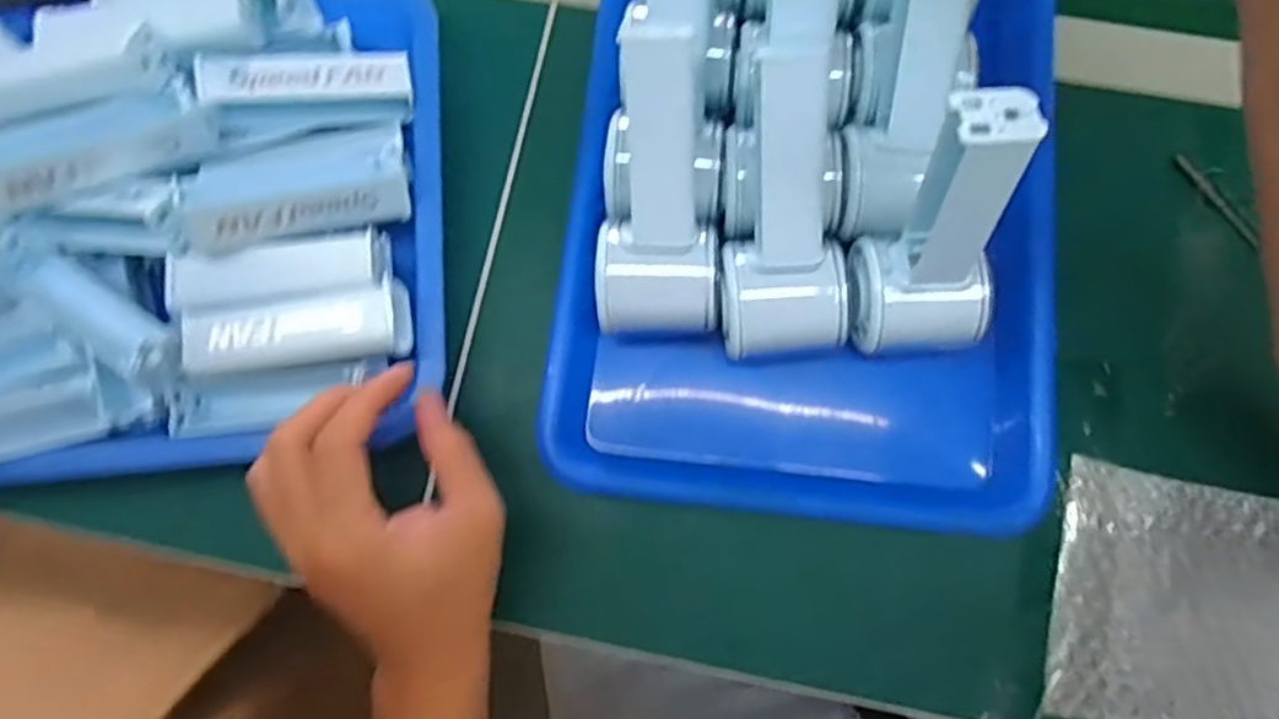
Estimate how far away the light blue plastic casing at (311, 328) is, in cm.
38.4
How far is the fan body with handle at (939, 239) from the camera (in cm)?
34.0
